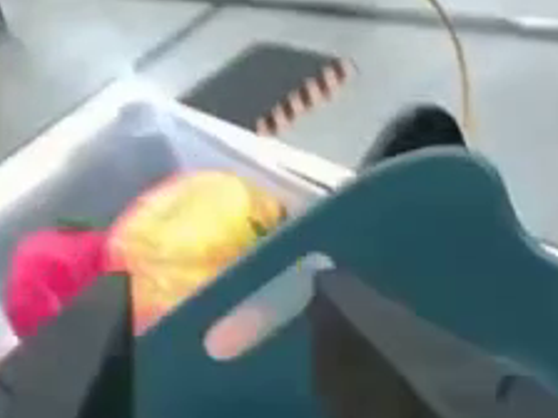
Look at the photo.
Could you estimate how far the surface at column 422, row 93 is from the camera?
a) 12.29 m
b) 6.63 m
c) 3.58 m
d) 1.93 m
d) 1.93 m
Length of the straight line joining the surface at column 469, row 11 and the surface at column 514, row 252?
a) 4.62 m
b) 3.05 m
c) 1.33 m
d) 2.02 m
d) 2.02 m
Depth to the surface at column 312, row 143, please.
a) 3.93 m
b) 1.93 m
b) 1.93 m
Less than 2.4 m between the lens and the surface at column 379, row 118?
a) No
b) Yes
b) Yes
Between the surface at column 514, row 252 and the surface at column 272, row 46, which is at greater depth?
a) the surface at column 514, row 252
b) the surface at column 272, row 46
b) the surface at column 272, row 46
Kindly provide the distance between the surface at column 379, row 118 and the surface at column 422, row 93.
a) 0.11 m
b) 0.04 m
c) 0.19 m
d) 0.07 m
a) 0.11 m
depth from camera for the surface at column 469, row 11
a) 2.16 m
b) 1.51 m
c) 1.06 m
a) 2.16 m
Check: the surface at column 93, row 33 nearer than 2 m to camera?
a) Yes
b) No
b) No
